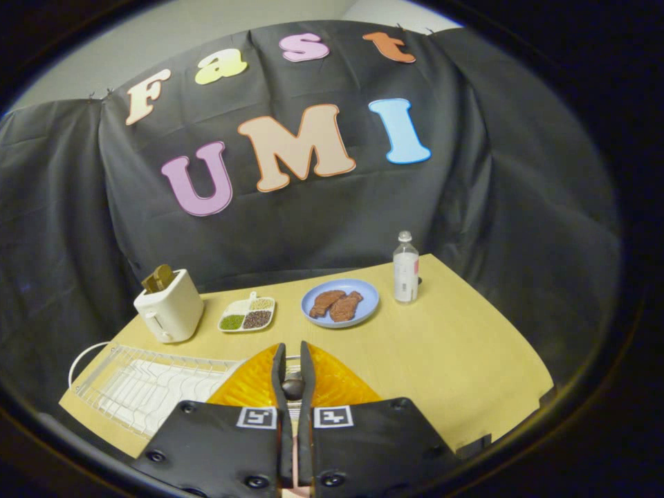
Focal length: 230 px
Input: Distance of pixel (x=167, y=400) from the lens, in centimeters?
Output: ~25.8 centimeters
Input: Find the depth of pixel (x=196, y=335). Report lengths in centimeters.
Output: ~50.1 centimeters
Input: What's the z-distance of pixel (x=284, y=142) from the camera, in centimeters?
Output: ~69.6 centimeters
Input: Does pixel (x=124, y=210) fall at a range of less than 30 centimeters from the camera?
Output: nope
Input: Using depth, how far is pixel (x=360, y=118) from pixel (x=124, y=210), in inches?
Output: ~41.7 inches
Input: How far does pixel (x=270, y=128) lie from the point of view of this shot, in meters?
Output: ~0.672 meters
